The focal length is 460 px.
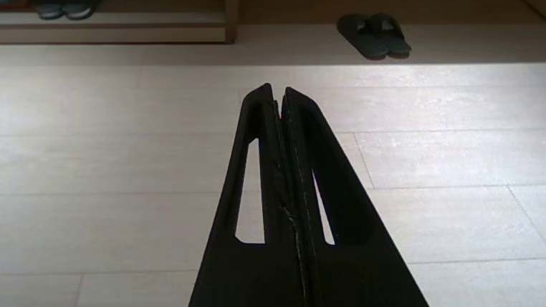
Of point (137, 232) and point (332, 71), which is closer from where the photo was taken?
point (137, 232)

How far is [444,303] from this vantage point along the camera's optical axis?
861 mm

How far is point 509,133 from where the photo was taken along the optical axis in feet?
4.067

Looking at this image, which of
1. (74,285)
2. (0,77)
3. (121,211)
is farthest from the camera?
(0,77)

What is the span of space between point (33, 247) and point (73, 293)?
0.138 meters

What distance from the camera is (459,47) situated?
1547mm

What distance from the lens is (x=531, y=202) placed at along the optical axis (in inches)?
41.88

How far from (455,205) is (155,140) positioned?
0.703 meters

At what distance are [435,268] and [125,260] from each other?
58.5 centimetres

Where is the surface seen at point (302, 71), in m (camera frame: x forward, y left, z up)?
(1.388, -0.088, 0.247)

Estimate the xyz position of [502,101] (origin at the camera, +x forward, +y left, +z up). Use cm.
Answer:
(134.2, -64.8, 14.8)

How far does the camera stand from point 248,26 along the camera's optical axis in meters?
1.564

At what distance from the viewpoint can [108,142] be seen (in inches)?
43.28

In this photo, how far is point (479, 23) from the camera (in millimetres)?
1686

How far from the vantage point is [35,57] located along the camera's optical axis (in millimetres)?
1340

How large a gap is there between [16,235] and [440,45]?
4.451ft

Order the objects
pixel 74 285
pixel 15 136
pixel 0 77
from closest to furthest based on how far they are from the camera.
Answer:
pixel 74 285, pixel 15 136, pixel 0 77

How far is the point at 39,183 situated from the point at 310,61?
845 millimetres

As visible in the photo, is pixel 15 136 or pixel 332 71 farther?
pixel 332 71

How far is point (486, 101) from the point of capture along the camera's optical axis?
1.337 m

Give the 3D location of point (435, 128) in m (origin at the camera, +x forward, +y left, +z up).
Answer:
(1.233, -0.421, 0.068)

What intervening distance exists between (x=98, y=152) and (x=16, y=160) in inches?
7.20
